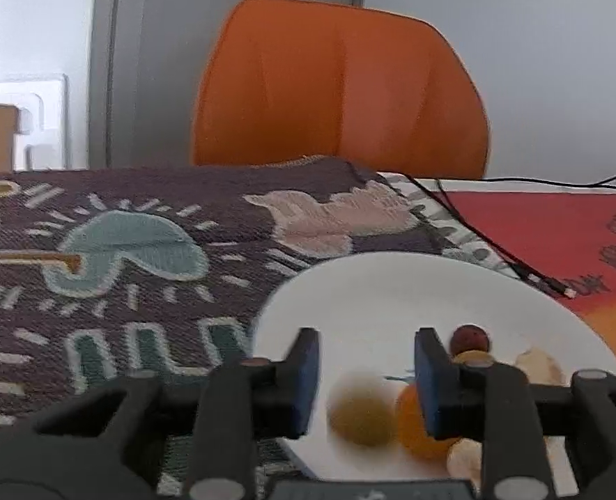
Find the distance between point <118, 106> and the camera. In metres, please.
Approximately 1.520 metres.
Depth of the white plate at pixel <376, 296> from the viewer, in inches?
Approximately 12.2 inches.
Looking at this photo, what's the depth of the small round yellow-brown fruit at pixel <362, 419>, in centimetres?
Approximately 24.6 centimetres.
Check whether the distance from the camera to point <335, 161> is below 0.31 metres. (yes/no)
No.
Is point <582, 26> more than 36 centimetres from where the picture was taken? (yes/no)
Yes.
